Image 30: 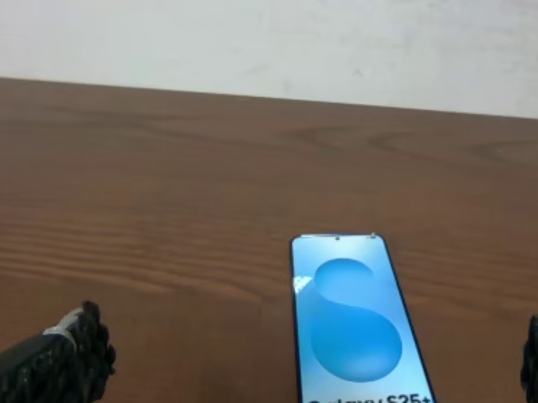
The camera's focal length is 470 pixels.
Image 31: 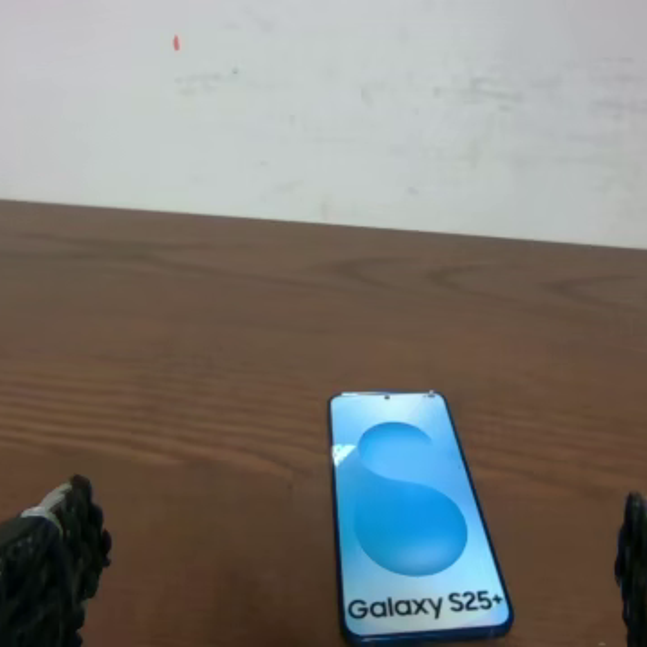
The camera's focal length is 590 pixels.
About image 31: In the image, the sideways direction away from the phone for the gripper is left.
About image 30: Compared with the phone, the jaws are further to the left in the image.
